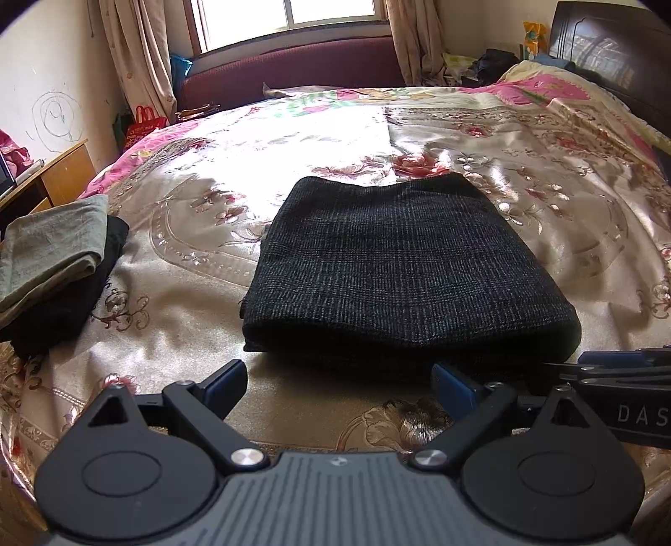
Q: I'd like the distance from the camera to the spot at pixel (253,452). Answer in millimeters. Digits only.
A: 62
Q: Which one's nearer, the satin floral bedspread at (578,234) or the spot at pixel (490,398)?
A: spot at pixel (490,398)
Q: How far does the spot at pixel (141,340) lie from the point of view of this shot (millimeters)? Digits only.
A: 248
